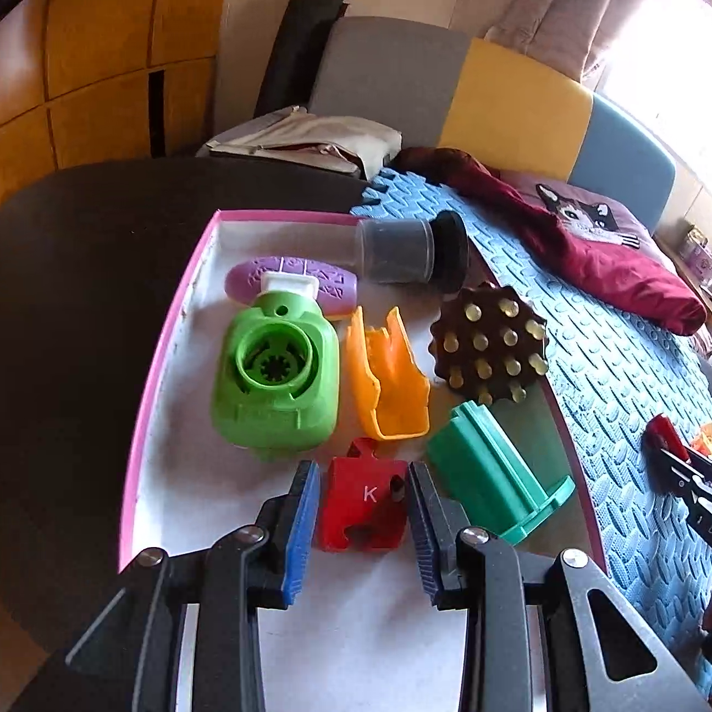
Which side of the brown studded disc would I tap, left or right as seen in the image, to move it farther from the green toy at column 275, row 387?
left
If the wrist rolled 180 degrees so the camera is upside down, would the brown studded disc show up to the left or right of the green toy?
left
